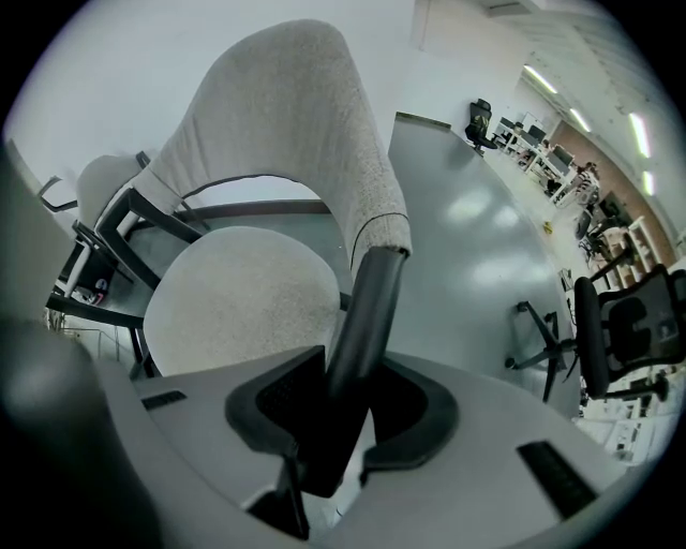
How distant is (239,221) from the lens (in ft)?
2.950

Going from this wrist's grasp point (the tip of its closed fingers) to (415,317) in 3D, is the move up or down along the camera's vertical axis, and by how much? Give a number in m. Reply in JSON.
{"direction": "down", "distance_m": 0.179}

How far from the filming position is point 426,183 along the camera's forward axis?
117.0 cm

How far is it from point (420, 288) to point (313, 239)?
2.047ft

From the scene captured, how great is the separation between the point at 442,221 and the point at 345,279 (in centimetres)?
81.4

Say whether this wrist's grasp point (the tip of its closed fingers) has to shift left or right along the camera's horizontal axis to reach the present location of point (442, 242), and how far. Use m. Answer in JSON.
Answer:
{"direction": "right", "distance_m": 0.630}

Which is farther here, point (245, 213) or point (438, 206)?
point (438, 206)

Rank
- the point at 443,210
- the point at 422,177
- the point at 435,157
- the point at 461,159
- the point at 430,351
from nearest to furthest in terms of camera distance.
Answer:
the point at 430,351, the point at 443,210, the point at 422,177, the point at 435,157, the point at 461,159

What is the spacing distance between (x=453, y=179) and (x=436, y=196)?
558 mm

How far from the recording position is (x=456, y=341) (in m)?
0.690

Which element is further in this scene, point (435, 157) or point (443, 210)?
point (435, 157)

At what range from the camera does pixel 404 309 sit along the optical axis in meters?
0.753

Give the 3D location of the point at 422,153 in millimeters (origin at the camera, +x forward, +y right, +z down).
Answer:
(1442, 874, -1283)

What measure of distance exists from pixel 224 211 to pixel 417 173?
154.2 centimetres

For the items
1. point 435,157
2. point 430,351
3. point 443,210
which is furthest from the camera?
point 435,157

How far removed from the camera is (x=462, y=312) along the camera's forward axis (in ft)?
2.455

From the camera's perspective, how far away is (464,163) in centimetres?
166.4

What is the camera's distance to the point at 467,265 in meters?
0.863

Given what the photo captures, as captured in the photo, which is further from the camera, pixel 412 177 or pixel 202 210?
pixel 412 177

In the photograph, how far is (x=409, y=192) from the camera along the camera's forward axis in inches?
43.04

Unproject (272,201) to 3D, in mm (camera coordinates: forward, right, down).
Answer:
(837, -401, -396)

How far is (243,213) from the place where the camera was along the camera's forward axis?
2.960 ft

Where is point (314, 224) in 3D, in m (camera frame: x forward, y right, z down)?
(0.891, -0.163, -0.261)

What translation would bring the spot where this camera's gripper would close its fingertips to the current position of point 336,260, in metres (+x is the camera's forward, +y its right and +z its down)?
(0.689, -0.029, -0.106)

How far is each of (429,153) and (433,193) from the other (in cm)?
83.2

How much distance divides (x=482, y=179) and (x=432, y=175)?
1093 mm

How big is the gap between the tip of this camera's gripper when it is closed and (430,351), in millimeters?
787
